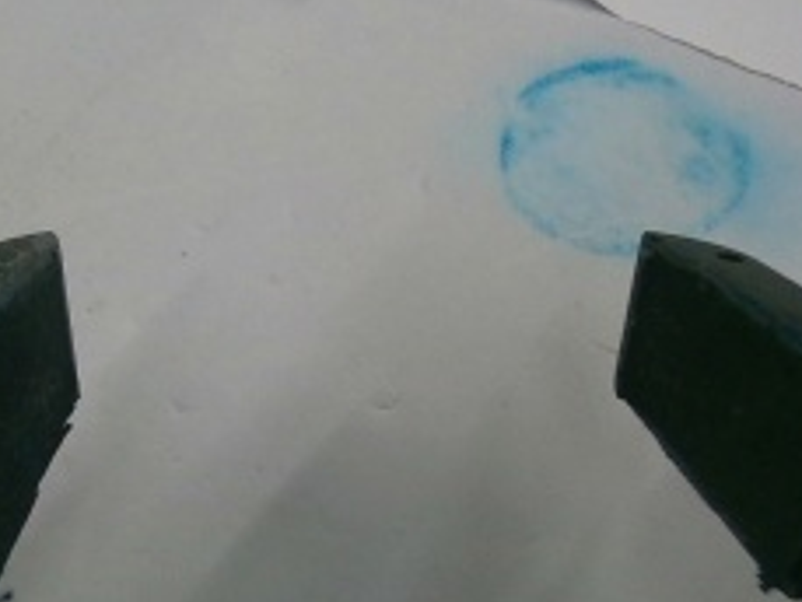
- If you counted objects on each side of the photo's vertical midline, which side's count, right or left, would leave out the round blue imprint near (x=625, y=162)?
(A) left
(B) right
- A
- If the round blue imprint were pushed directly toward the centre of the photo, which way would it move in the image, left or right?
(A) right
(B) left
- B
